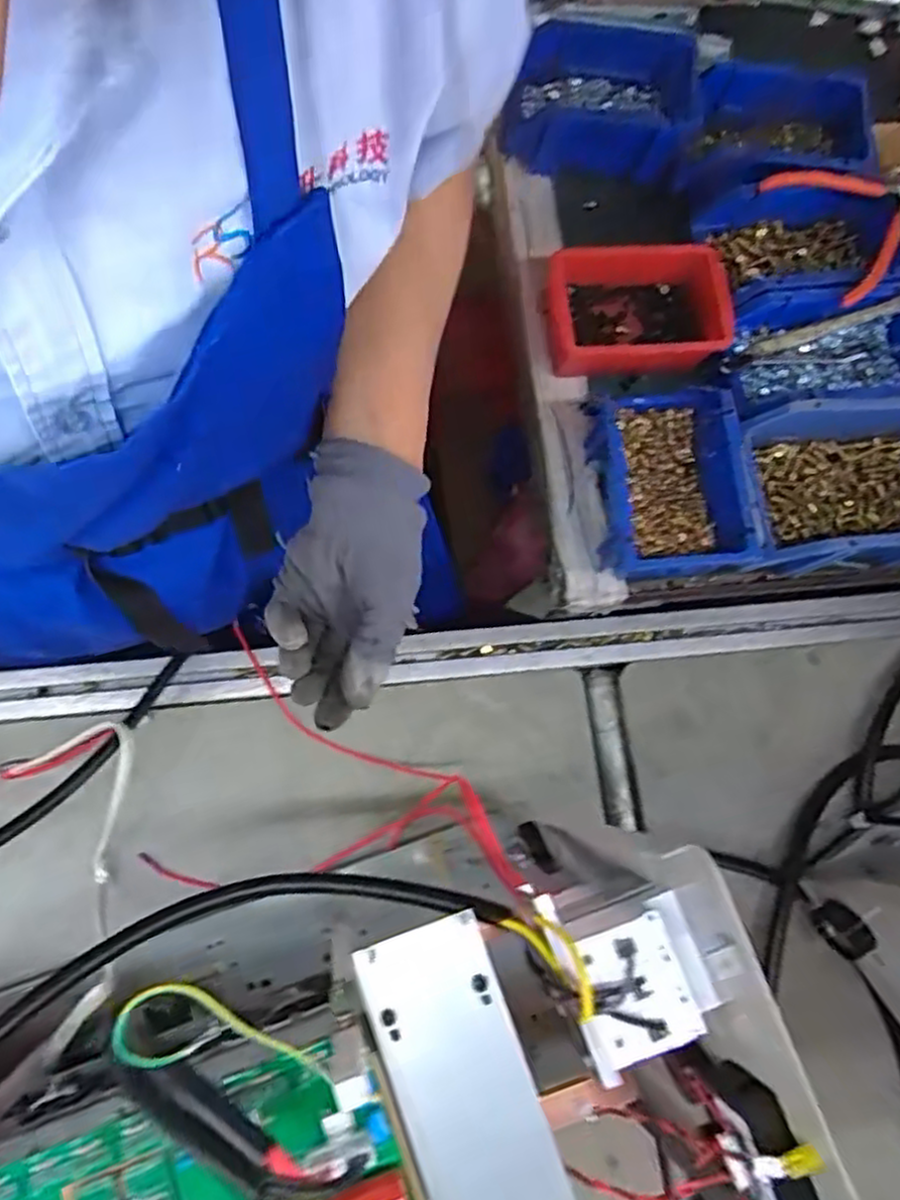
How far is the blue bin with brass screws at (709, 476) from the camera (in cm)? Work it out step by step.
Endpoints: (658, 393), (685, 577)
True span: about 15.0 cm
Span in the image = sqrt((685 - 658)^2 + (577 - 393)^2) = 186 px
Focal length: about 740 px
Distance = focal length * true span / span in the image = 740 * 15.0 / 186 = 59.7 cm
